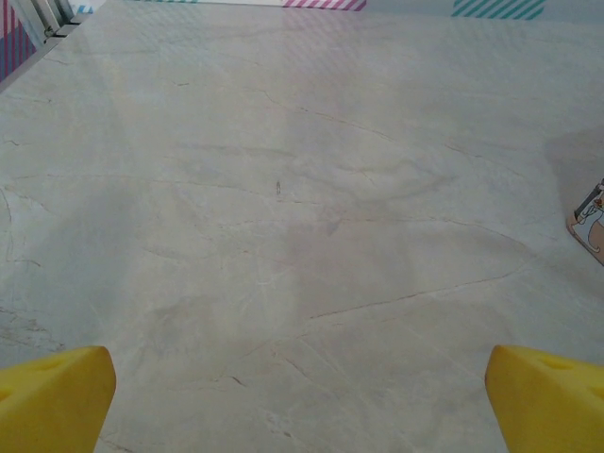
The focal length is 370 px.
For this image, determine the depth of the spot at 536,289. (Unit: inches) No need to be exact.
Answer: Estimated at 7 inches.
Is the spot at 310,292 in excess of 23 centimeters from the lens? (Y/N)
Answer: N
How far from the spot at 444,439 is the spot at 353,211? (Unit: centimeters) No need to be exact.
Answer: ~11 centimeters
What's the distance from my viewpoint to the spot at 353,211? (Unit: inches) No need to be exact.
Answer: Roughly 8 inches.
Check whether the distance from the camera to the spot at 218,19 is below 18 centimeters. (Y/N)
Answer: N
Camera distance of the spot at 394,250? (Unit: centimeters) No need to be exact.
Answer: I'd estimate 19 centimeters.
